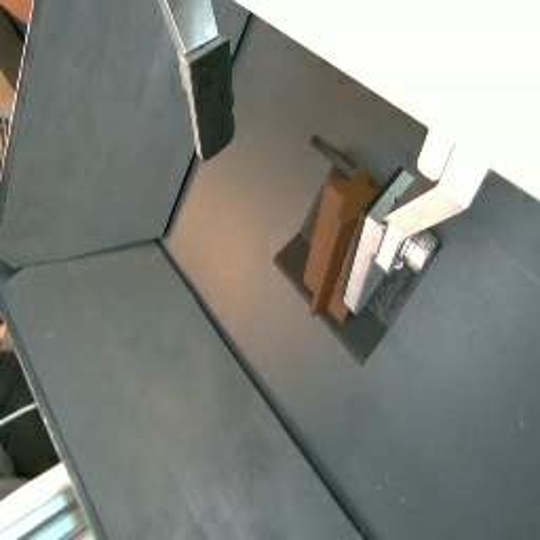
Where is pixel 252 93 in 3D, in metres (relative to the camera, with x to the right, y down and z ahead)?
(-0.014, -0.158, 0.393)

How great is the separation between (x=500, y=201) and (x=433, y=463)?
18.9 centimetres

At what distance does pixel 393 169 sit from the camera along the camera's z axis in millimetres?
317

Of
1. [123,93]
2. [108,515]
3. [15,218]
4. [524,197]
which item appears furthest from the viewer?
[15,218]

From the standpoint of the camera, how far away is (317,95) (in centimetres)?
35.2

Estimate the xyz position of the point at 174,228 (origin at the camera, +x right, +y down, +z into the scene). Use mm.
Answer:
(-129, -44, 472)

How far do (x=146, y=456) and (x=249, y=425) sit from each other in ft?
0.40

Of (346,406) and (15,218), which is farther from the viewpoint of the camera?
(15,218)

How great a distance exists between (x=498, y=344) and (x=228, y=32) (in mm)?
371

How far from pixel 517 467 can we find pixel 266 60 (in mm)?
389

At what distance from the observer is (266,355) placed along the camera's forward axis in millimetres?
403

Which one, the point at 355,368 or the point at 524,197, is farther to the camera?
the point at 355,368

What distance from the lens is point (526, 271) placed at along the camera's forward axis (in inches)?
10.53

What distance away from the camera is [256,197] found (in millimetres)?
398

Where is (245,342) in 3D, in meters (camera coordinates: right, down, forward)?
(-0.023, 0.069, 0.418)

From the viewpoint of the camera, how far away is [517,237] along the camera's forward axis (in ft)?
0.88

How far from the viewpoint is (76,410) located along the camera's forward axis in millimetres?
394

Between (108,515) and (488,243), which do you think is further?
(108,515)

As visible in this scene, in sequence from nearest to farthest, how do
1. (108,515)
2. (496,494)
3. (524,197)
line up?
(524,197) < (496,494) < (108,515)

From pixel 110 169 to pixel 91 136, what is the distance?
0.04m

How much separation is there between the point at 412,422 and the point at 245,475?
0.18 meters

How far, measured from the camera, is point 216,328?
44.3 centimetres

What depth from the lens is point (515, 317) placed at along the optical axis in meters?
0.27
